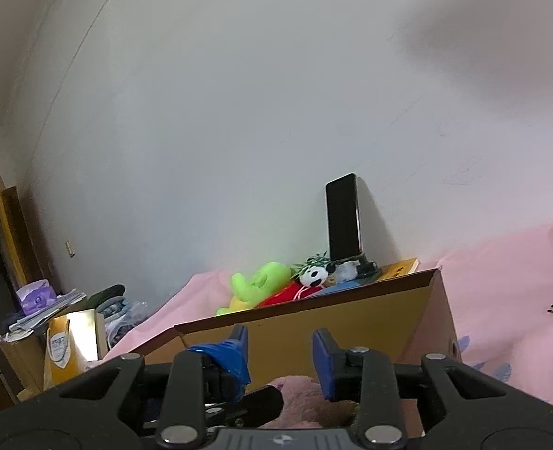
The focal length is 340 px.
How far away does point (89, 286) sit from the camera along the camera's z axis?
1.56m

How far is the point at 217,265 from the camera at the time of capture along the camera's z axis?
3.106 ft

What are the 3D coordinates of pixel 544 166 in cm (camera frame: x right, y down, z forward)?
(43.5, -10.4, 44.2)

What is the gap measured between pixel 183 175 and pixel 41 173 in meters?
1.27

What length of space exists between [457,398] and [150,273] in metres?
1.21

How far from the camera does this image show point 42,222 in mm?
1781

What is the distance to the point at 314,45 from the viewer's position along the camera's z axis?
62.2 cm

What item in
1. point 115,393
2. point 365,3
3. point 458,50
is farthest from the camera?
point 365,3

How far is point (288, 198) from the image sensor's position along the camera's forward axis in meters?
0.76

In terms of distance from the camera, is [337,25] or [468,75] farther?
[337,25]

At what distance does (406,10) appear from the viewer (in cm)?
50.2

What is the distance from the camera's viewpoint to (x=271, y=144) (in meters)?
0.74

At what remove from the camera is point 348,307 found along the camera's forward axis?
0.888ft

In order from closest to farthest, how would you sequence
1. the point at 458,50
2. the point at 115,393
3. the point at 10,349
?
the point at 115,393 < the point at 458,50 < the point at 10,349

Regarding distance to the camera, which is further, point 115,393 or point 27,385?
point 27,385

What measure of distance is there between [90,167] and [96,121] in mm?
204

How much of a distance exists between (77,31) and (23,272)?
1.17m

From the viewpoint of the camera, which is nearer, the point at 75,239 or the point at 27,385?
the point at 27,385

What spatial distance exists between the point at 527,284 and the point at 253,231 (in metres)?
0.62

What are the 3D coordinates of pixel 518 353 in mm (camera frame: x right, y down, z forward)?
(206, 106, 229)

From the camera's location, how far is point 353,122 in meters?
0.62

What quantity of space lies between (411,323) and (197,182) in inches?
29.77

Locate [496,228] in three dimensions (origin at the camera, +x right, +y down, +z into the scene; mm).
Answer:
(379, 0, 516)
